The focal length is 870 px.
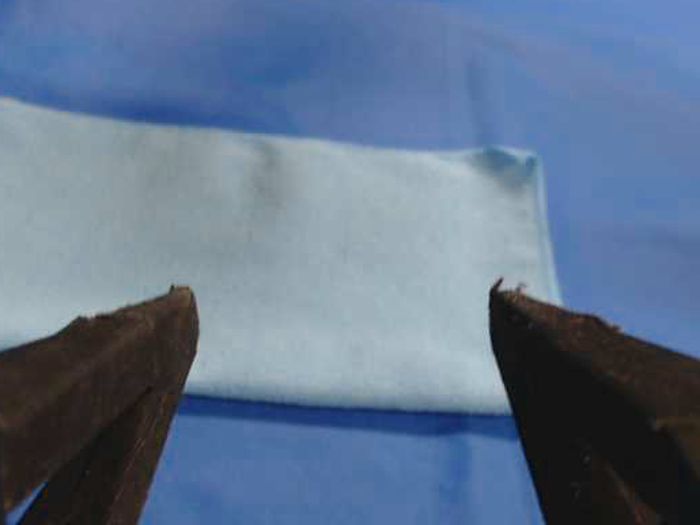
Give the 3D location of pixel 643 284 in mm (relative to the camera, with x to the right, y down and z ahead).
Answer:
(141, 11, 416)

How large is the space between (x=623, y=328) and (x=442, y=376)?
9.7cm

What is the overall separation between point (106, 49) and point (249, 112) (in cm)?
8.9

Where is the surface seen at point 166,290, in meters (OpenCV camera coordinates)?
(-0.081, 0.012, 0.379)

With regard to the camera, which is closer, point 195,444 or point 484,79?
point 195,444

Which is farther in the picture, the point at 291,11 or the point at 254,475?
the point at 291,11

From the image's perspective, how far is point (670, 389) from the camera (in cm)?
10.5

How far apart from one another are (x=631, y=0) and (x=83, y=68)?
13.78 inches

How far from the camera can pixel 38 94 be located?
0.44 meters

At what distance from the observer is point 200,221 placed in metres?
0.41

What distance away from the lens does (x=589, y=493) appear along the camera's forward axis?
5.09 inches

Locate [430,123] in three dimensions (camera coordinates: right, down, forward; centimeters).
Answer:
(4.3, -7.5, 46.8)

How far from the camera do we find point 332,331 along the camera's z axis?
14.69 inches

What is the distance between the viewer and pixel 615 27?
54.6 centimetres

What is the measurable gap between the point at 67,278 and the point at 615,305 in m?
0.25

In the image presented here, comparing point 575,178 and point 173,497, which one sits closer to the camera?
point 173,497

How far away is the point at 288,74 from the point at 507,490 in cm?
25.7

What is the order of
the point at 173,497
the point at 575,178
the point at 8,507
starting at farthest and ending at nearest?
the point at 575,178, the point at 173,497, the point at 8,507

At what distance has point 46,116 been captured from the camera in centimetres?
43.2

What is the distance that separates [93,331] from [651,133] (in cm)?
42.0

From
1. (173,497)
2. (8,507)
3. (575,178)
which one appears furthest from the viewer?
(575,178)

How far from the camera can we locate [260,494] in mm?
326

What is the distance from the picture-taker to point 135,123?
43.9 centimetres
